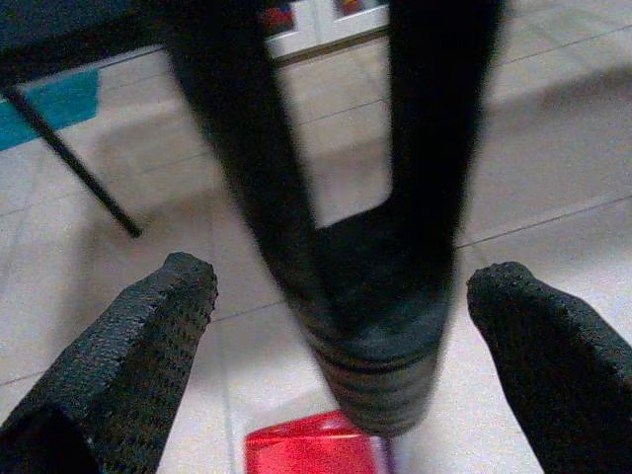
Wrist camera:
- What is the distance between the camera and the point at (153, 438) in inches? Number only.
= 2.9
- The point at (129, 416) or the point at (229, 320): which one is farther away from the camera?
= point at (229, 320)
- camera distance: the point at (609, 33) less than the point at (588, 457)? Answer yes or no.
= no
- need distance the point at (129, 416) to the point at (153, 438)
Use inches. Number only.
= 0.5
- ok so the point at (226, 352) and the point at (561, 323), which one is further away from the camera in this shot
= point at (226, 352)
